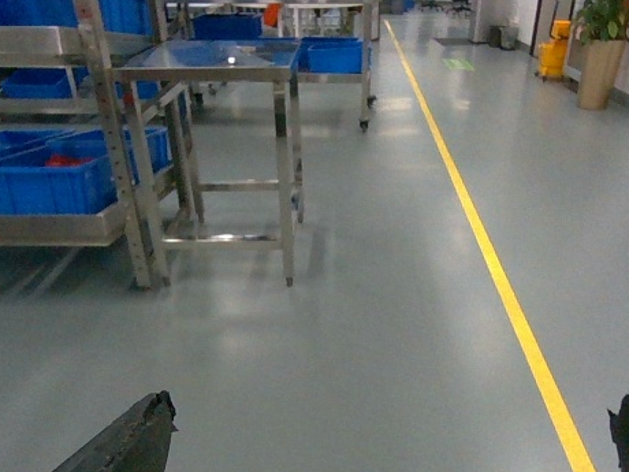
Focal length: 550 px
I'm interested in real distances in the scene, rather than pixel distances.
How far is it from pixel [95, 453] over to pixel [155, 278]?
216 cm
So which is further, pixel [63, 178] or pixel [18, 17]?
Pixel [18, 17]
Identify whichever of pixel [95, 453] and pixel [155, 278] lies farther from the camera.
Pixel [155, 278]
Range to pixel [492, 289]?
202 cm
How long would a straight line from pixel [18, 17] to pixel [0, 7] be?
7 cm
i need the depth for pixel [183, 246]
203 cm
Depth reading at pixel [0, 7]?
213 cm
